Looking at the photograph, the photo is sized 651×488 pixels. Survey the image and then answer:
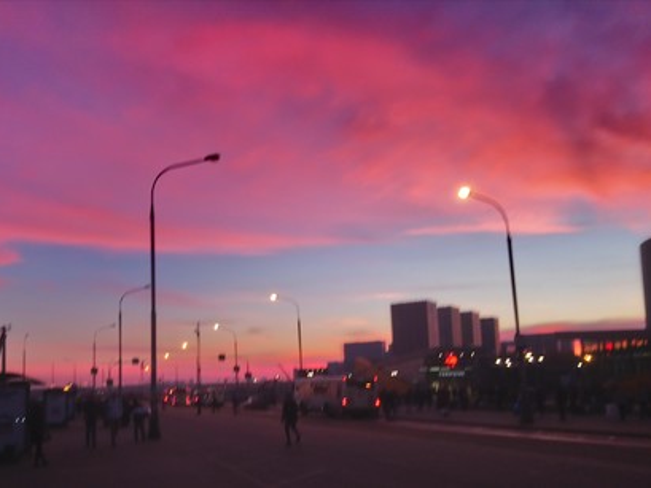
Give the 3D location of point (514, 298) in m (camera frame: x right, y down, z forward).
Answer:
(8.30, 2.40, 39.30)

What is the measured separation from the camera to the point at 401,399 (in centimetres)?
7252

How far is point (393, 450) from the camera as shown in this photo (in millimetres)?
24761

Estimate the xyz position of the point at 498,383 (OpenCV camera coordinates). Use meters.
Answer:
(12.45, 10.15, 64.26)

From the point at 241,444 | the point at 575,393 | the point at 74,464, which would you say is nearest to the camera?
the point at 74,464

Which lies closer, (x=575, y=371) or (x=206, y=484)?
(x=206, y=484)

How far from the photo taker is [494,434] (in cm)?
3208

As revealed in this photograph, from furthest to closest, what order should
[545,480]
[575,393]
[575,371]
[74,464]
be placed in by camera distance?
[575,371] → [575,393] → [74,464] → [545,480]

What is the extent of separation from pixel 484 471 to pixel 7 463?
540 inches

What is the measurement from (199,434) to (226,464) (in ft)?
50.4

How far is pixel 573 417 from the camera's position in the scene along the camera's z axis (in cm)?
4322

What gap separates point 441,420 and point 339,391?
1136cm

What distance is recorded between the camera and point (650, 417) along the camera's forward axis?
1577 inches

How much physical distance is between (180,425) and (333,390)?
12952 millimetres

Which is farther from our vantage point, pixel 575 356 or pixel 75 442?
pixel 575 356

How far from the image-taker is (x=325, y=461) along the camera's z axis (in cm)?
2152

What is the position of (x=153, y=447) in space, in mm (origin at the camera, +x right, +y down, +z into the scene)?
(-5822, 6916, 28915)

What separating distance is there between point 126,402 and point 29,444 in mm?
20656

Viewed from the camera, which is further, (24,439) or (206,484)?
(24,439)

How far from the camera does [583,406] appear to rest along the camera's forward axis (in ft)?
150

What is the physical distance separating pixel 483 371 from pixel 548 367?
7.07m

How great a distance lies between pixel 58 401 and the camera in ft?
159

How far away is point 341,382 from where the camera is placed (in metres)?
56.0
